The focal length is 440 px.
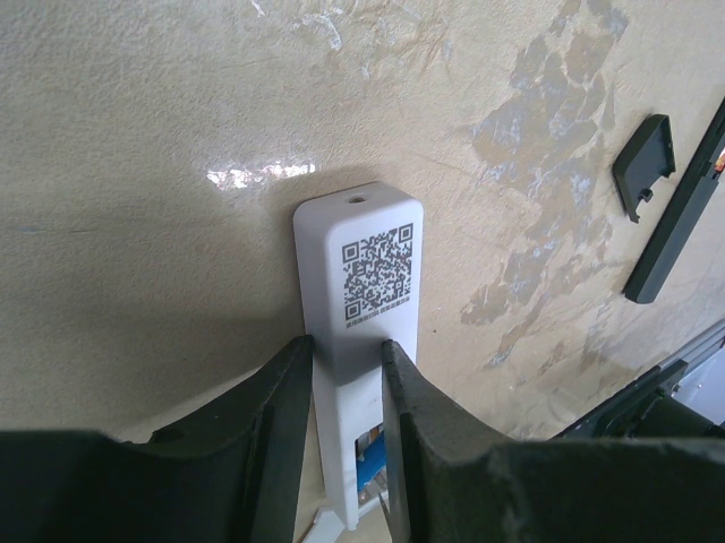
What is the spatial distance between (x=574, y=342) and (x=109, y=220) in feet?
0.989

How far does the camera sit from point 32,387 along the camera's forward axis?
4.20 inches

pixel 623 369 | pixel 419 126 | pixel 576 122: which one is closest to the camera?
pixel 419 126

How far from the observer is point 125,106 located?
9.2 centimetres

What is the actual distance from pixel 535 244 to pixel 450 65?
0.364ft

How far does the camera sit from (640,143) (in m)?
0.222

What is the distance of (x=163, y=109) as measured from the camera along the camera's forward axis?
0.096 meters

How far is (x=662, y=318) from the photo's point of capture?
42.5 centimetres

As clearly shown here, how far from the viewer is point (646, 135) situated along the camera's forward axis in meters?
0.221

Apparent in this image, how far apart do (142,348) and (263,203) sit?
5.2cm

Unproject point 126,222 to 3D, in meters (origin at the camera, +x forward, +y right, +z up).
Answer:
(0.102, -0.057, 0.012)

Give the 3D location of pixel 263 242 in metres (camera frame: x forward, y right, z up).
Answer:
(0.126, -0.030, 0.009)

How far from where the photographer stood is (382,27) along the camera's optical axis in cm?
11.8

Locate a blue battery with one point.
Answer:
(376, 470)

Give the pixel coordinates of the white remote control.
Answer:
(363, 249)

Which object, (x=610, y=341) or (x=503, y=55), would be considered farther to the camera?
(x=610, y=341)

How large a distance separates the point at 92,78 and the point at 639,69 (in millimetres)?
219

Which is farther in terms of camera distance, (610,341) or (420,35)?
(610,341)

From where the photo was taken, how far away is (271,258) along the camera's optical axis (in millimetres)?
130
